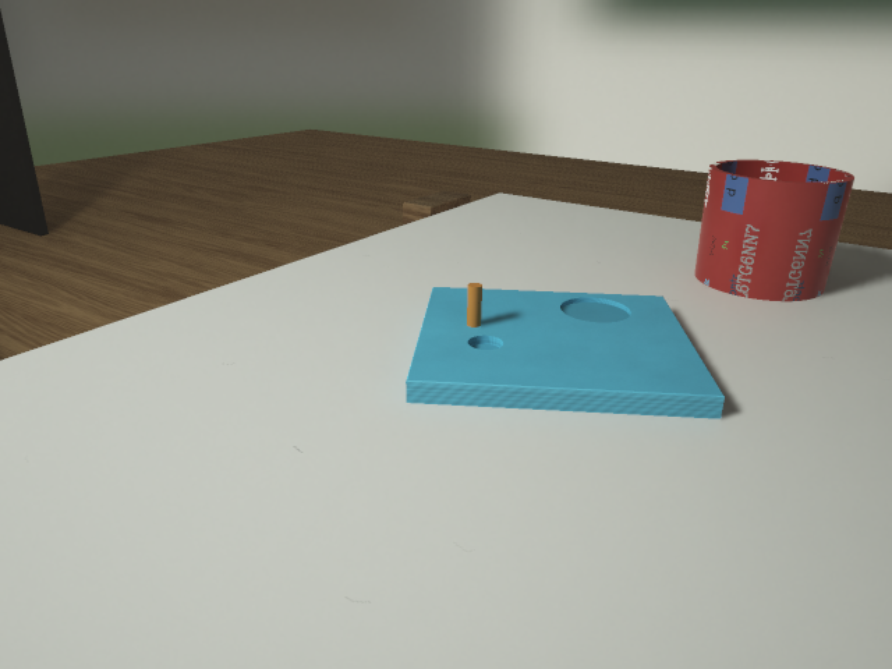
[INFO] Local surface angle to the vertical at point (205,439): 90 deg
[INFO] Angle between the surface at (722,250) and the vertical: 1 deg
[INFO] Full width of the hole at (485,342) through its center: 2 centimetres
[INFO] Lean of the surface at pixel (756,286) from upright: 1 deg
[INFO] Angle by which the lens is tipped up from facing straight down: 67 deg
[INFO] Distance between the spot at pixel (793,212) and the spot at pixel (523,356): 23 centimetres
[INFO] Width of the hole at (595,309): 4 centimetres
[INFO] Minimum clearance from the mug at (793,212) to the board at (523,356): 7 centimetres
